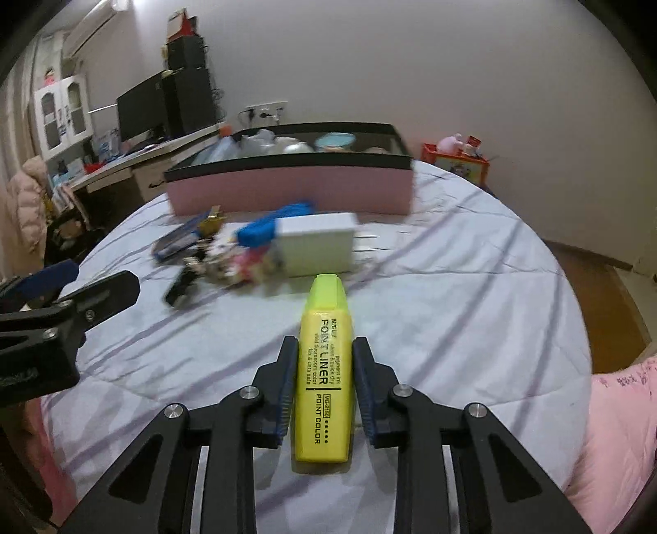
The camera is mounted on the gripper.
I want the one farther from the camera, the point at (190, 355) or the point at (304, 396).
The point at (190, 355).

I want the one farther from the camera, the point at (367, 249) or the yellow highlighter at pixel (327, 366).
The point at (367, 249).

I want the one farther from the camera, the point at (411, 186) or the point at (129, 357).
The point at (411, 186).

Where along the depth axis is the point at (283, 355), counting from the camera?
9.8 cm.

